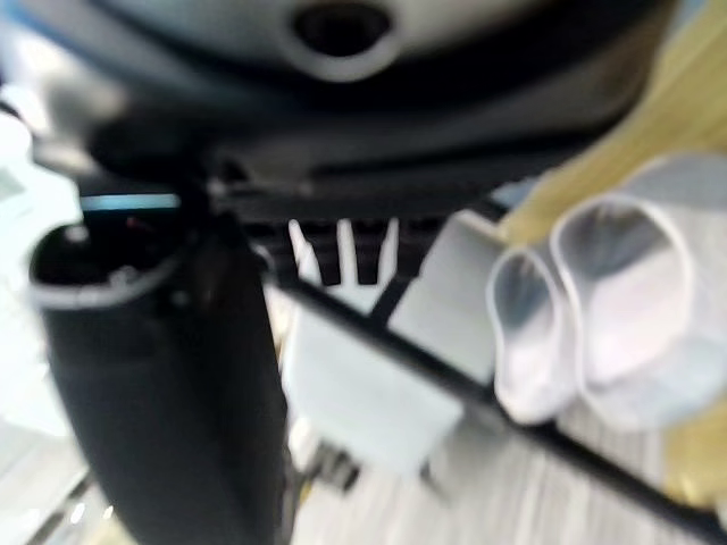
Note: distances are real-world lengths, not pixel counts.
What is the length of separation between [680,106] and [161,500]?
1.358 ft

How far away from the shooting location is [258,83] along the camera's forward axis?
4.5 cm

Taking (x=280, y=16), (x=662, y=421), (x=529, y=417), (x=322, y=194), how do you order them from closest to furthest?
1. (x=280, y=16)
2. (x=322, y=194)
3. (x=662, y=421)
4. (x=529, y=417)

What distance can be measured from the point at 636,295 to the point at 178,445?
27.0 cm

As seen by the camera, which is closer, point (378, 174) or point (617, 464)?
point (378, 174)

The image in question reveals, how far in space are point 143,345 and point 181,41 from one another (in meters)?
0.044

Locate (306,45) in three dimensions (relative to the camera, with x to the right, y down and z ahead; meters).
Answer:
(-0.007, -0.029, 0.042)

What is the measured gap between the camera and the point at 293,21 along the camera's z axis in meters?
0.040

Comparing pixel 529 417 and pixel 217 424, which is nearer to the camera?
pixel 217 424

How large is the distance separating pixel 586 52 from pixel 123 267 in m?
0.078

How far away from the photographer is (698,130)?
0.894 feet

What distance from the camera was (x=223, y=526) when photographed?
0.240ft

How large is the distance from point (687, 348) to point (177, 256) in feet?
0.781

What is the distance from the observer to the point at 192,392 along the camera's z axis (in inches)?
2.38

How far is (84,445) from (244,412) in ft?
0.090

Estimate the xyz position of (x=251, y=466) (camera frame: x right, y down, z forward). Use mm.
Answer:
(-24, 39, 73)

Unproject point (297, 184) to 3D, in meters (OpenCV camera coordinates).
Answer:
(-0.011, -0.017, 0.057)

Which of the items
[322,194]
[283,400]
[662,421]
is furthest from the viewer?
[662,421]

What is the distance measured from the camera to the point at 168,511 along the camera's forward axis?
0.224 ft

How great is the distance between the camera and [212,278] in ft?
0.204

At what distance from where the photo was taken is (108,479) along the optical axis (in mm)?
64

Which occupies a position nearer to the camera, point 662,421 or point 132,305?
point 132,305

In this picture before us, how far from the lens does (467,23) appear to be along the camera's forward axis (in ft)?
0.133
